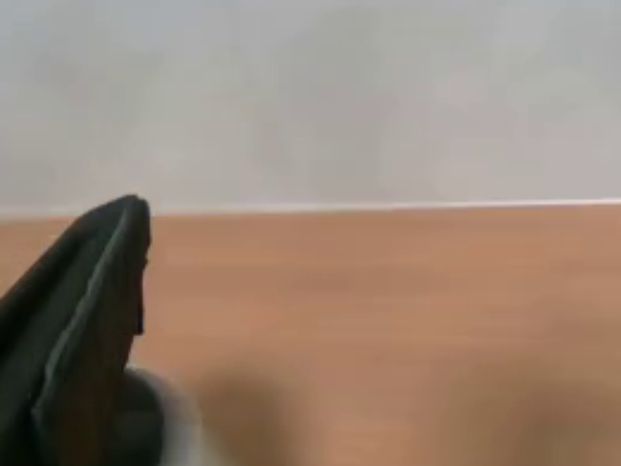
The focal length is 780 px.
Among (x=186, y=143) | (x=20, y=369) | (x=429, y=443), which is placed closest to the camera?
(x=20, y=369)

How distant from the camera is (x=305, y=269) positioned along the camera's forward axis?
0.773 m

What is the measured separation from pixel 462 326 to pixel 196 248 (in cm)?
32.3

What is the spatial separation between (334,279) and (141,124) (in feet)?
0.890

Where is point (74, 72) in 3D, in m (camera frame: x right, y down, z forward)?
(-0.237, -0.163, 0.824)

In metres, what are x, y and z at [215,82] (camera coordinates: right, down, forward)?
(-0.091, -0.147, 0.776)

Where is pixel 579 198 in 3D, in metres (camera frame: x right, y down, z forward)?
(0.256, -0.033, 0.721)

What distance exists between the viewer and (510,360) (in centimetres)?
60.8

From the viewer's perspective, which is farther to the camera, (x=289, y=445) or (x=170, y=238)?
(x=170, y=238)

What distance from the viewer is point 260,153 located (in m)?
0.815

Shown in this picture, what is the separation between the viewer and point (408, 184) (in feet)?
2.552

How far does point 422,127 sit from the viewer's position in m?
0.732

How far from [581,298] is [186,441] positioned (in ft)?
1.231

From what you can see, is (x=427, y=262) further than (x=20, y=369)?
Yes

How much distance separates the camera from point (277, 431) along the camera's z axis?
0.632 m

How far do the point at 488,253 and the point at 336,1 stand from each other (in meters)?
0.264

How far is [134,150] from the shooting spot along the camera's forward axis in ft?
2.854

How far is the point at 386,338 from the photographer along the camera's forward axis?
2.203 ft

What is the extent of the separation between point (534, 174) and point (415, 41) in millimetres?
170

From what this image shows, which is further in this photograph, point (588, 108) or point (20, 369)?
point (588, 108)

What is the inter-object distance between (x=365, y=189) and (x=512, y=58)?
213 millimetres

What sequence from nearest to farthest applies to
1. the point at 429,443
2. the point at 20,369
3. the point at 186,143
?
the point at 20,369 < the point at 429,443 < the point at 186,143

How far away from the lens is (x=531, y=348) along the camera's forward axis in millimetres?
610
